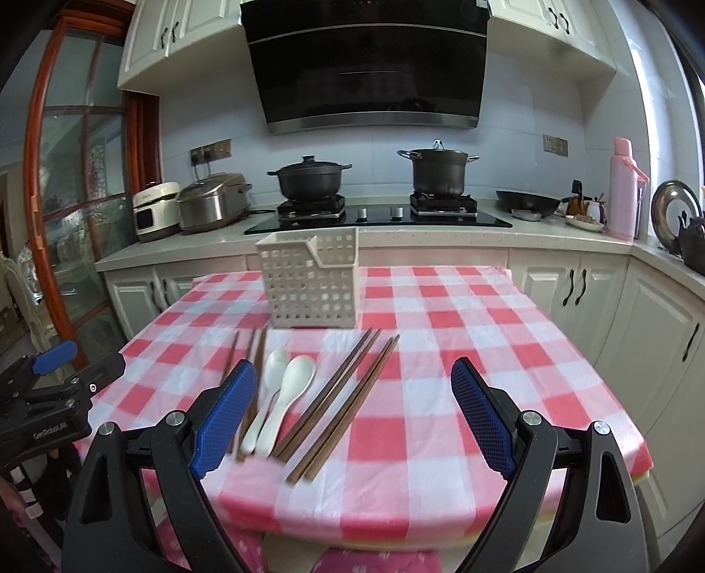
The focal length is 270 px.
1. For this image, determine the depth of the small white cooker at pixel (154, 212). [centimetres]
88.7 cm
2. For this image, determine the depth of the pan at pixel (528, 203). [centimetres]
89.9 cm
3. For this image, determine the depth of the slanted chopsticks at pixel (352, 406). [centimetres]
28.3 cm
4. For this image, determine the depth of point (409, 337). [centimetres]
39.8 cm
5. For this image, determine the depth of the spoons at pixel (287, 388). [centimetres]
29.7 cm
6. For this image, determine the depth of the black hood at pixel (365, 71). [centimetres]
78.4 cm
